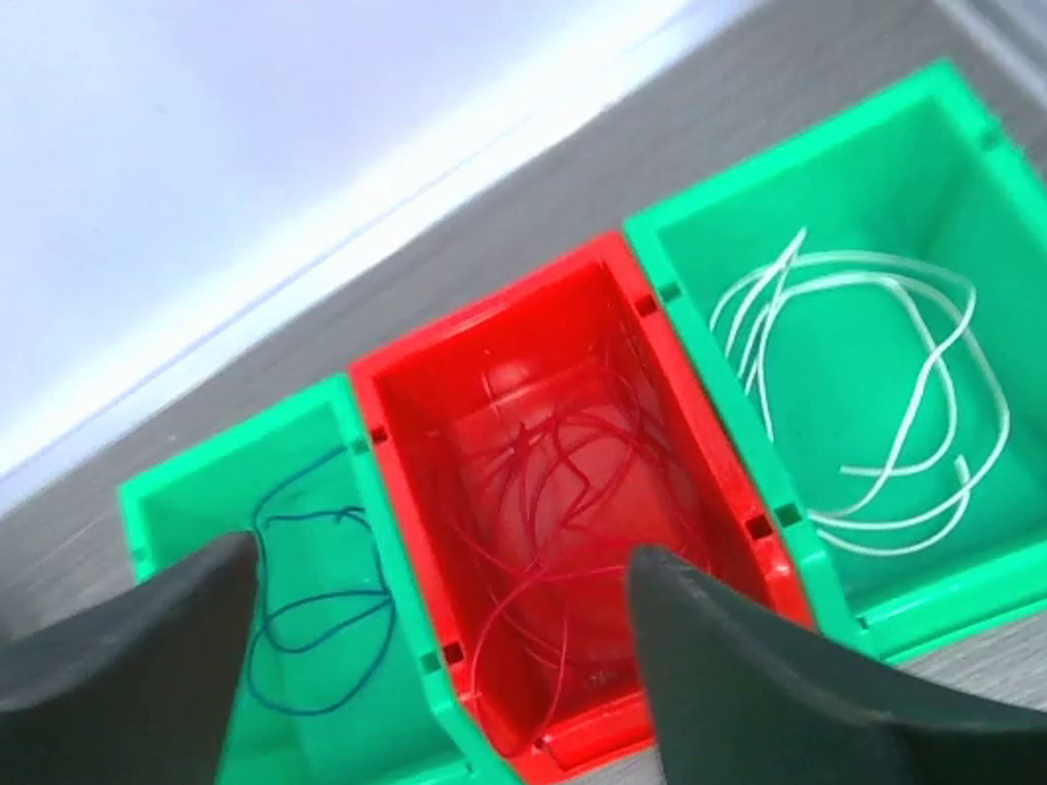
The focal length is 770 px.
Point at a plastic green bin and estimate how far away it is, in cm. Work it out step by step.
Position in the image: (916, 176)
Edge pixels: (803, 134), (1036, 609)
Apparent span = sqrt((1036 - 803)**2 + (609 - 134)**2) = 529 px
True span ~ 18.1 cm
Depth = focal length * true span / apparent span = 770 * 18.1 / 529 = 26.3 cm
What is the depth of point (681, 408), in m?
0.27
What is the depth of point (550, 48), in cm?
39.2
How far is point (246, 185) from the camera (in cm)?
38.3
